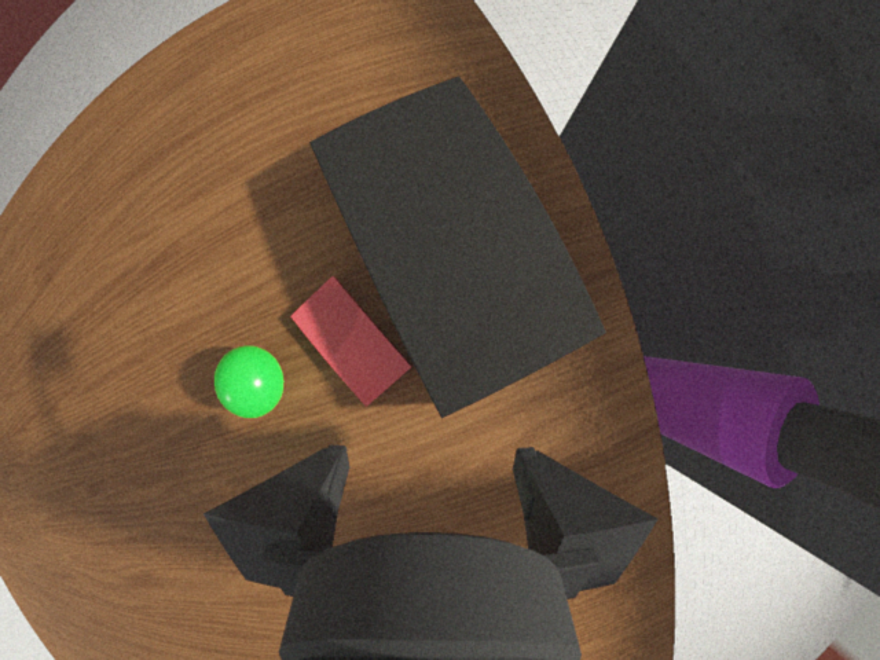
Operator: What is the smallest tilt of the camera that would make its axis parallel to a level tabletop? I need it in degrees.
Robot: roughly 89 degrees
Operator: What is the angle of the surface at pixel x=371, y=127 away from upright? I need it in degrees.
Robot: roughly 90 degrees
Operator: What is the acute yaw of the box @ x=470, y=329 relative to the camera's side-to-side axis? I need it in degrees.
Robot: roughly 64 degrees
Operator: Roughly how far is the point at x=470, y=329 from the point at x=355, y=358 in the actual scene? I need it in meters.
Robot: roughly 0.068 m
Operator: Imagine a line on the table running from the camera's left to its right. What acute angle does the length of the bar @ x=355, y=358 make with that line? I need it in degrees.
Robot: roughly 48 degrees
